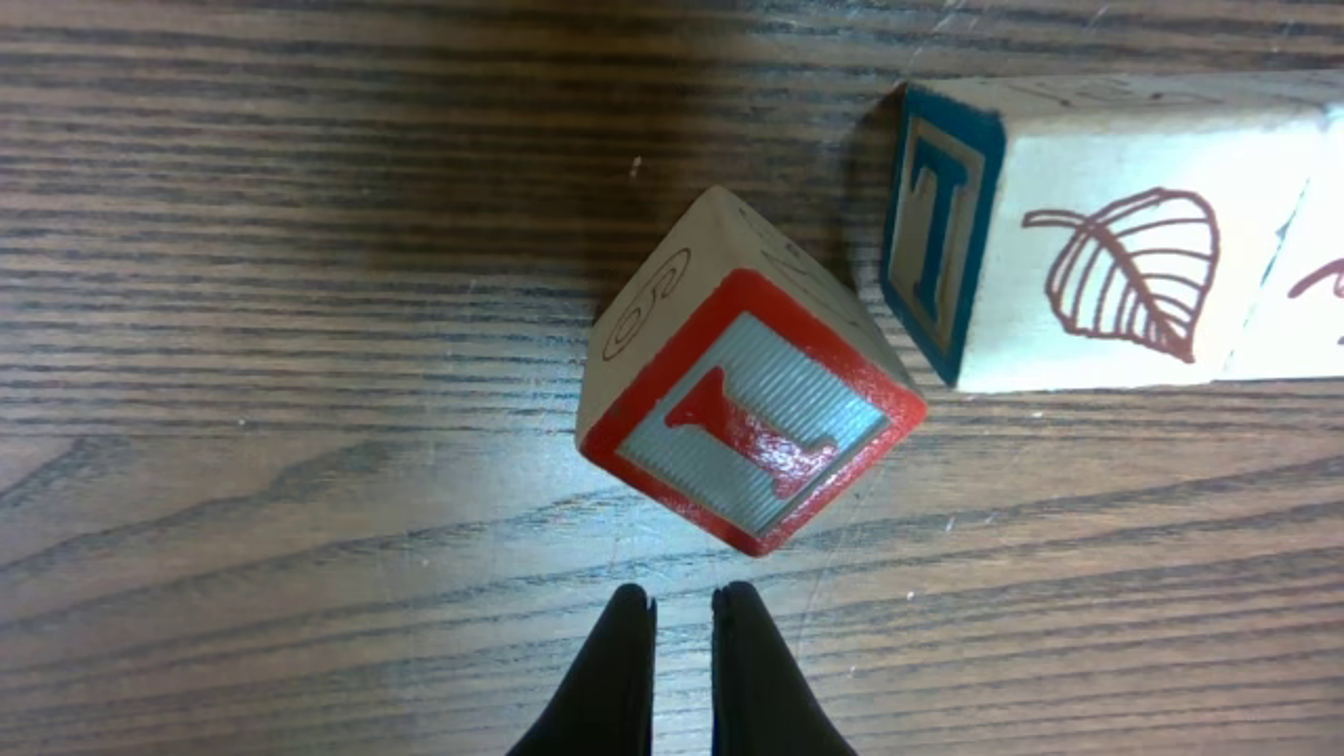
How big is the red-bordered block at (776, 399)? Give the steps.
Real span ~ 2.8 cm
Edges: (679, 512), (836, 332)
Apparent span = sqrt((836 - 679)**2 + (512 - 332)**2) = 239 px
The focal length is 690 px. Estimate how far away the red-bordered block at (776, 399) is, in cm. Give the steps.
Distance from the camera = focal length * real span / apparent span = 690 * 2.8 / 239 = 8.1 cm
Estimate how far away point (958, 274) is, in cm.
7.3
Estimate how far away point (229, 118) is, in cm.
8.7
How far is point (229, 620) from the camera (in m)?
0.13
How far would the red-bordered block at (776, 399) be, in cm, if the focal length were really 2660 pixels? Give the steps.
Distance from the camera = focal length * real span / apparent span = 2660 * 2.8 / 239 = 31.2 cm
